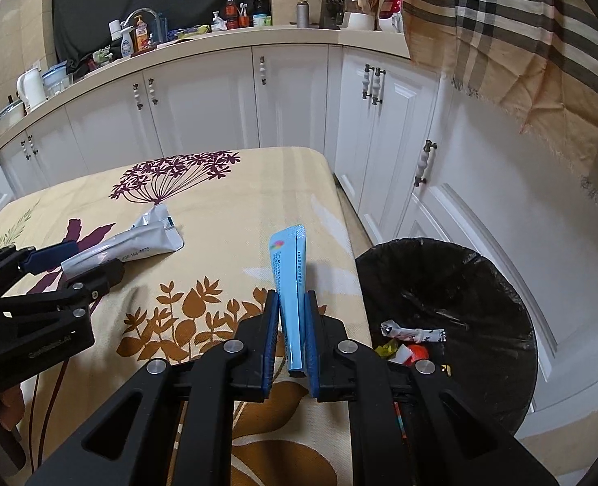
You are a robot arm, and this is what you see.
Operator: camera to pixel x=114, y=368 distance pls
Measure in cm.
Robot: 11.3 cm.
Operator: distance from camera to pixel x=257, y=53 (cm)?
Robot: 72.6 cm.
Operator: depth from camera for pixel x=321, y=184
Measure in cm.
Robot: 23.4 cm.
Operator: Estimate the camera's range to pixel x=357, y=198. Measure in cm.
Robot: 97.8 cm.
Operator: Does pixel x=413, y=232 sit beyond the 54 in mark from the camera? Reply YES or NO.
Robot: NO.
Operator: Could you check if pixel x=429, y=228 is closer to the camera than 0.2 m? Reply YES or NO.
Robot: NO.
